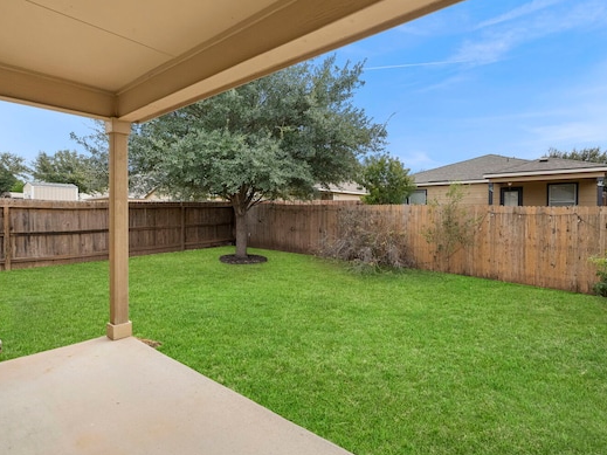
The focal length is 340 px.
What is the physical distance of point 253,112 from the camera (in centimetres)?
788

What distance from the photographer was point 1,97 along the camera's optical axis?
8.29ft

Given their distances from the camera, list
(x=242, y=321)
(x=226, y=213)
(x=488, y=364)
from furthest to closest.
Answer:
1. (x=226, y=213)
2. (x=242, y=321)
3. (x=488, y=364)

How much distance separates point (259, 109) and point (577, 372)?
724 centimetres

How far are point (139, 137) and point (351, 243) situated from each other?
561cm

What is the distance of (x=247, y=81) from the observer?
218 cm

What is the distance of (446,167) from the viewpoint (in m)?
14.4

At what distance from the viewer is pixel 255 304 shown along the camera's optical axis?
16.3 ft

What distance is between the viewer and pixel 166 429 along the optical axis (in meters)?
2.08

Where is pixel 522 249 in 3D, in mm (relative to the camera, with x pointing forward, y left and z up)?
(6291, -4070, -410)

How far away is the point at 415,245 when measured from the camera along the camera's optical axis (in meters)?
7.59

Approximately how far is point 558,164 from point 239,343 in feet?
37.2

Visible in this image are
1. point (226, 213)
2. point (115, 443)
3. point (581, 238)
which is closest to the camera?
point (115, 443)

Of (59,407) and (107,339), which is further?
(107,339)

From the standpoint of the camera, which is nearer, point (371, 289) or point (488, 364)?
point (488, 364)

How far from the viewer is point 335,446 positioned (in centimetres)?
194

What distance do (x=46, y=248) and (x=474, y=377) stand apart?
28.4 ft

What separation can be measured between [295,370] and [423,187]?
11.9 metres

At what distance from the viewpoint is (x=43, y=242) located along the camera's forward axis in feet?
25.1

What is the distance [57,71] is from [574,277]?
7520mm

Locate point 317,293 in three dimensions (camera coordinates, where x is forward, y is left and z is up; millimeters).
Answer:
(5616, -235, -1075)

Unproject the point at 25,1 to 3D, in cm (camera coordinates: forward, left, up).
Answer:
(171, 140, 114)

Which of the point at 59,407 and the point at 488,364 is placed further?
the point at 488,364
